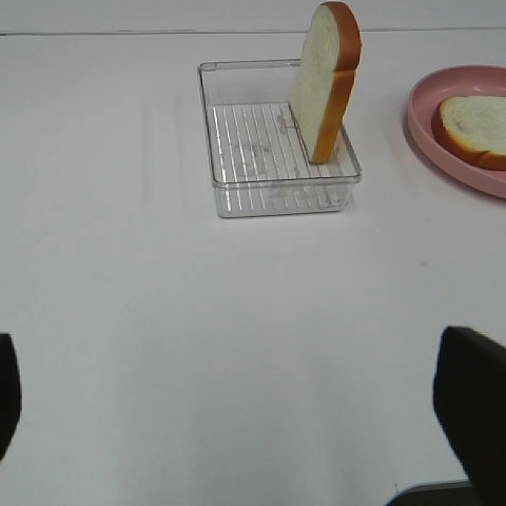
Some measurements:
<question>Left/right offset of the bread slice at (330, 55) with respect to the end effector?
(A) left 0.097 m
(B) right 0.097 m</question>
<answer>B</answer>
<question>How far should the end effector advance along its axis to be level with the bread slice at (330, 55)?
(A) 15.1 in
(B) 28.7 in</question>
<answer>A</answer>
